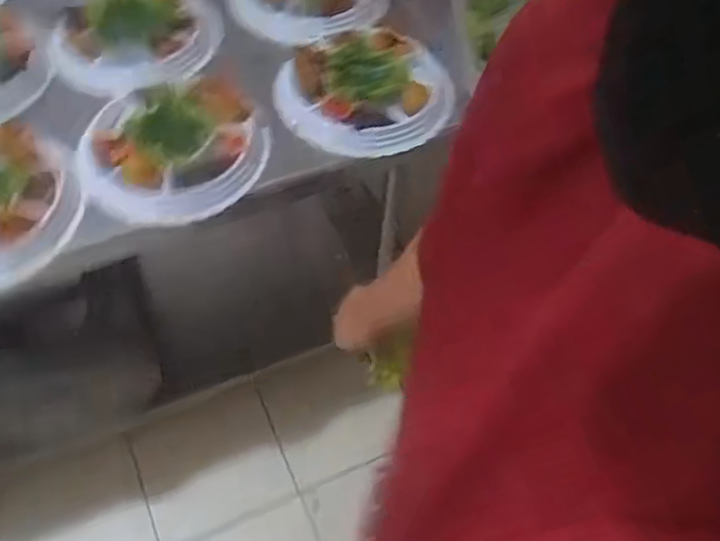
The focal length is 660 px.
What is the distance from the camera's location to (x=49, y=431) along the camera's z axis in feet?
3.830

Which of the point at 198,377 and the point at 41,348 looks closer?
the point at 41,348

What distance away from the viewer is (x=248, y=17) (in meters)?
0.949

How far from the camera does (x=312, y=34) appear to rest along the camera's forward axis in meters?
0.965

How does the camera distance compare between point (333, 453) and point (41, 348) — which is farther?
point (333, 453)

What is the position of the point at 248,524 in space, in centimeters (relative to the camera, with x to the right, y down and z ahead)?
(-23.0, 52.0, 135.7)

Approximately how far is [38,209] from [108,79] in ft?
0.814

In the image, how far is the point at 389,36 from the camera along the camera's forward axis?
3.081ft

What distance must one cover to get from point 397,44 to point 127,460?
104.5 centimetres

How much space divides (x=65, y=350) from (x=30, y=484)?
46.5cm

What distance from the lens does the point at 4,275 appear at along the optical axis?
27.70 inches

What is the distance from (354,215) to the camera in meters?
1.124

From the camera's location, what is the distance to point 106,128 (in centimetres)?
80.8

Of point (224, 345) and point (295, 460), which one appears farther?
point (295, 460)

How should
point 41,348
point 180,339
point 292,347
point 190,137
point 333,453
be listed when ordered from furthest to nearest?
point 333,453 → point 292,347 → point 180,339 → point 41,348 → point 190,137

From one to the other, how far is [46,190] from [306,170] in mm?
307

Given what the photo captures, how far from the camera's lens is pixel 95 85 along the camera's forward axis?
2.850ft

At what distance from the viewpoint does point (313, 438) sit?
56.26 inches

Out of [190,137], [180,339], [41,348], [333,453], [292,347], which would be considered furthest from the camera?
[333,453]

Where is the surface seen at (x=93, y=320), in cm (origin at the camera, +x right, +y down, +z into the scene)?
(-43.1, 8.0, 104.5)

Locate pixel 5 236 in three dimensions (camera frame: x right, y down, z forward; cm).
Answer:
(-38.8, -3.7, 70.1)

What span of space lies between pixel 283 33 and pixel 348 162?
26.2 cm

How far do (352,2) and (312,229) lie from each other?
36.5 cm
